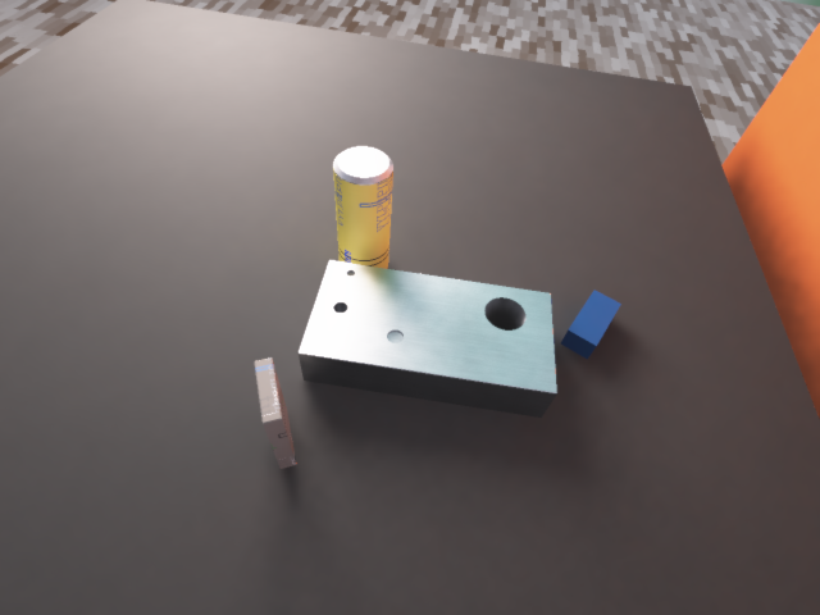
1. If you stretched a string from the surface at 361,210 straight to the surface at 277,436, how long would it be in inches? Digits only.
8.1
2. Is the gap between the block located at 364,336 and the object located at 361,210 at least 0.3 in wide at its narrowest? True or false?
True.
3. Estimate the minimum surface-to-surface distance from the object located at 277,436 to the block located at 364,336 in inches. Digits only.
1.2
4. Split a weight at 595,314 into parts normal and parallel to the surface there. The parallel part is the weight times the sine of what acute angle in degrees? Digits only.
0
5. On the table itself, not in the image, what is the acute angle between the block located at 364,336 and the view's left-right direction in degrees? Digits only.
8
